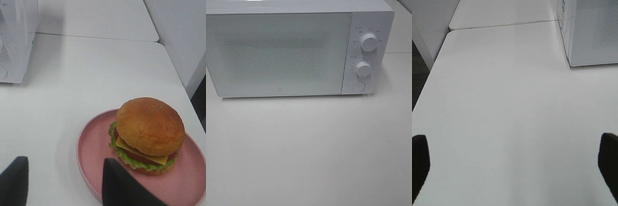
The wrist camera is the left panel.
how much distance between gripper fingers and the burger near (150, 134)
About 254 mm.

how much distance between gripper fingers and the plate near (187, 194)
About 312 mm.

